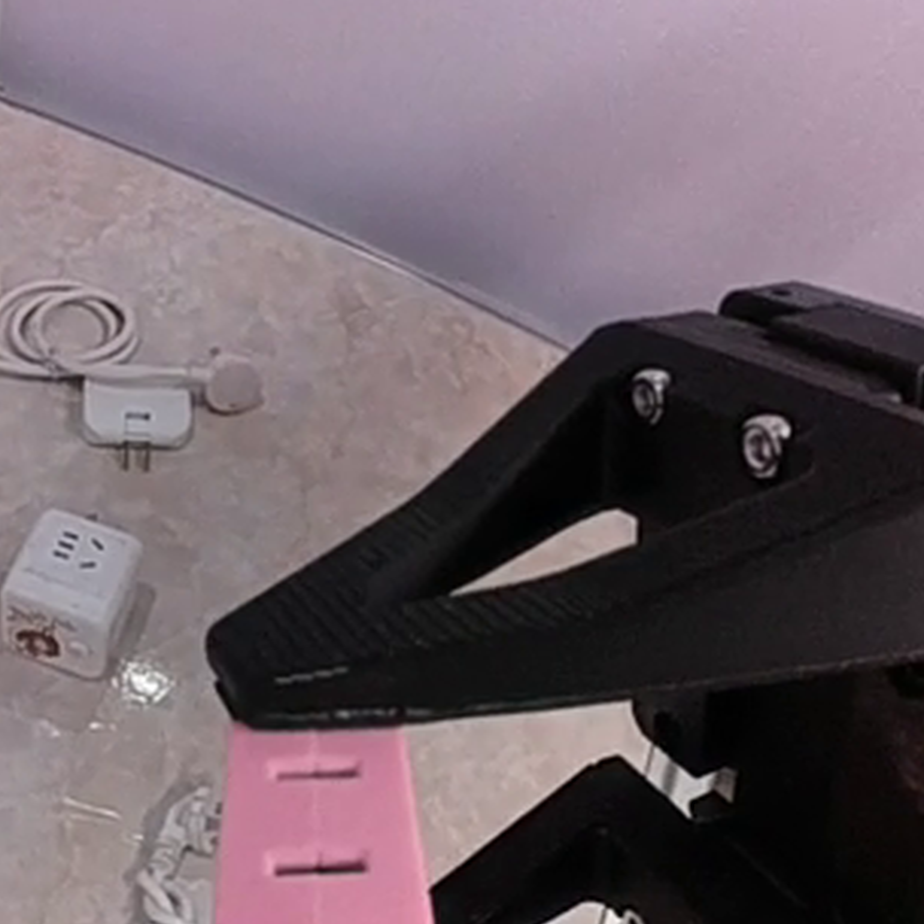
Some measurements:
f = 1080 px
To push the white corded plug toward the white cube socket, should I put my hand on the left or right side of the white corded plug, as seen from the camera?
right
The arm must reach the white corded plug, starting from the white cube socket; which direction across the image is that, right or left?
right
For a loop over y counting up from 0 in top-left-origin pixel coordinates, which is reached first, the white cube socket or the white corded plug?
the white corded plug
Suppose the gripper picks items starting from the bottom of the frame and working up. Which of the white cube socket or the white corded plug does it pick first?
the white cube socket
